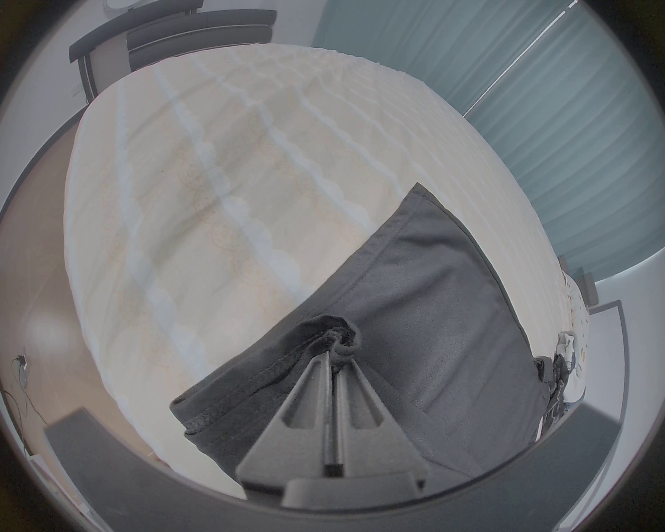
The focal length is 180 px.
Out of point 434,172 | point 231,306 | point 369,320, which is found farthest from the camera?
point 434,172

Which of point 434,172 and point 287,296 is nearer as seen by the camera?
point 287,296

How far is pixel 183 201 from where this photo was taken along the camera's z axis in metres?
0.101

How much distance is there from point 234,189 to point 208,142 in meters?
0.052

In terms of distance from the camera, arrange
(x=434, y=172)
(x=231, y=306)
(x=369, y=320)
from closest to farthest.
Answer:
(x=231, y=306) → (x=369, y=320) → (x=434, y=172)

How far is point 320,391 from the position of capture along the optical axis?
62 millimetres

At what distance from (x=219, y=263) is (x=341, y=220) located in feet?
0.321

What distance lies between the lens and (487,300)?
181 mm

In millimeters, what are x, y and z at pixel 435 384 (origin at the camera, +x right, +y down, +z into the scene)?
(84, 96, 118)

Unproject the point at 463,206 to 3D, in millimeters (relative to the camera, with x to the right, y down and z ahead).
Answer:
(206, -94, 234)

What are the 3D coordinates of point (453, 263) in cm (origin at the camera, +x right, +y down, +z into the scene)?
(13.2, -0.3, 17.3)

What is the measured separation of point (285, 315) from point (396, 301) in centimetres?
8.2

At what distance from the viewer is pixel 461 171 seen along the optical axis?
0.929ft

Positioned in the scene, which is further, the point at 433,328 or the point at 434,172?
the point at 434,172

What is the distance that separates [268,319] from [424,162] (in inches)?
11.55

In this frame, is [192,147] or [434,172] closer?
[192,147]

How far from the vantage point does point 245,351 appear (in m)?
0.094

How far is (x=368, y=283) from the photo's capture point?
13.0cm

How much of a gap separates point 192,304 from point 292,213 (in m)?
0.093

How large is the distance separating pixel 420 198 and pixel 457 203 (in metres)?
0.100

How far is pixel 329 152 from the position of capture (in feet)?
0.558

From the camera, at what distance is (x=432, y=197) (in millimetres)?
192

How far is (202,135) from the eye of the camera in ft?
0.403
